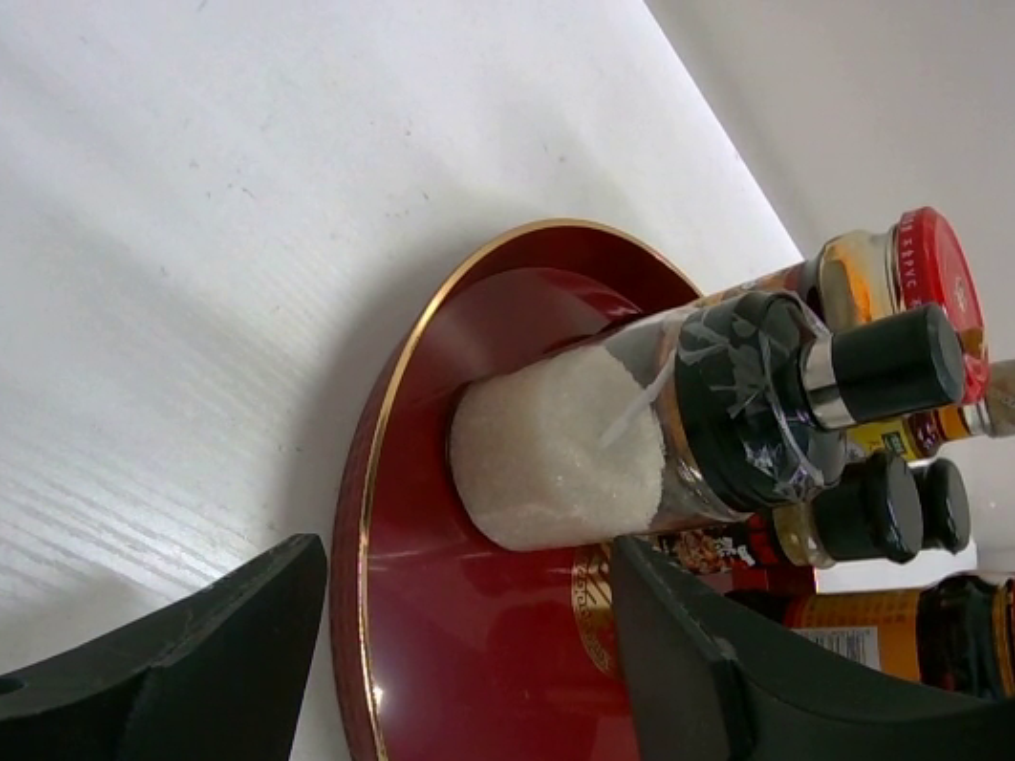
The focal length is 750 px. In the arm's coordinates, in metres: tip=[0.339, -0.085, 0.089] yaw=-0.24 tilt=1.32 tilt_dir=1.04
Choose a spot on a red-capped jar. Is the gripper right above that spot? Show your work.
Red-capped jar: at (866, 276)
Spot straight below the gripper: (267, 590)
Offset right in the picture ≈ 0.129 m
Offset up in the picture ≈ 0.100 m
Picture right, in the arm's axes = (cos(yaw), sin(yaw)) = (cos(-0.24), sin(-0.24)) = (0.971, -0.238)
Picture up, in the arm's axes = (-sin(yaw), cos(yaw)) = (0.238, 0.971)
Move = offset right × picture right + offset up × picture up = 0.129 × (0.971, -0.238) + 0.100 × (0.238, 0.971) = (0.149, 0.066) m
Goal = tip + move = (0.339, -0.085) + (0.149, 0.066) = (0.488, -0.019) m
Length of the move = √(0.149² + 0.066²) = 0.163 m
Lined up (within 0.02 m)? 0.163 ≥ 0.02, so no
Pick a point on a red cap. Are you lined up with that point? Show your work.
Red cap: at (933, 272)
Spot straight below the gripper: (267, 590)
Offset right in the picture ≈ 0.129 m
Offset up in the picture ≈ 0.093 m
Picture right, in the arm's axes = (cos(yaw), sin(yaw)) = (cos(-0.24), sin(-0.24)) = (0.971, -0.238)
Picture up, in the arm's axes = (-sin(yaw), cos(yaw)) = (0.238, 0.971)
Move = offset right × picture right + offset up × picture up = 0.129 × (0.971, -0.238) + 0.093 × (0.238, 0.971) = (0.147, 0.060) m
Goal = tip + move = (0.339, -0.085) + (0.147, 0.060) = (0.486, -0.025) m
Length of the move = √(0.147² + 0.060²) = 0.159 m
Lined up (within 0.02 m)? 0.159 ≥ 0.02, so no
